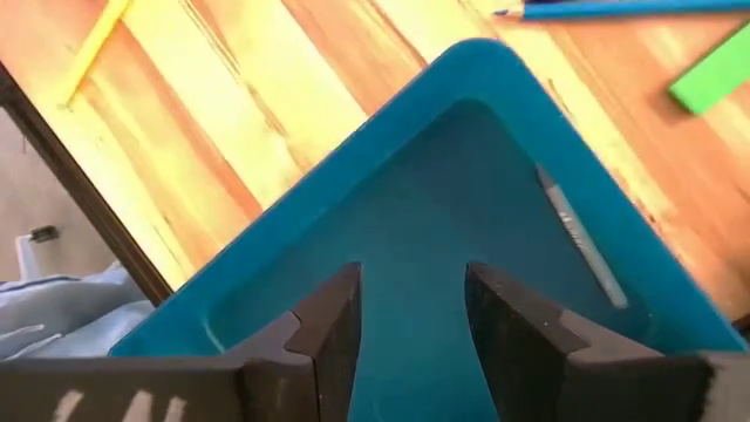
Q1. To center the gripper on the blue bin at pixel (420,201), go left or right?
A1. right

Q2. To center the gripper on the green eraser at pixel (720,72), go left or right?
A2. right

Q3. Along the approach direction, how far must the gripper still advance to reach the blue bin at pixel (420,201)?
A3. 11 centimeters

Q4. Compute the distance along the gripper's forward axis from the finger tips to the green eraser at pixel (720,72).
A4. 9 centimeters

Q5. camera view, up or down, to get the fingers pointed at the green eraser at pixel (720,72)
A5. up

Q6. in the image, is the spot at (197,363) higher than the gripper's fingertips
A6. no

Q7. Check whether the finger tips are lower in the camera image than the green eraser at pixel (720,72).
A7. yes

